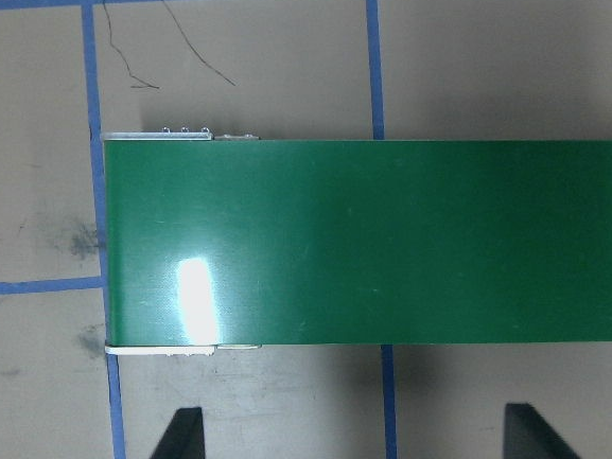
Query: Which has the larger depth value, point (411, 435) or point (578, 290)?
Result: Point (411, 435)
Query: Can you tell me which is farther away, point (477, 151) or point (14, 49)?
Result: Point (14, 49)
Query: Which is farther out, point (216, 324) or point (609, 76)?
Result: Point (609, 76)
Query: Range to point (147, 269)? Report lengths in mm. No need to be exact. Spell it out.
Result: Three hundred sixty-two millimetres
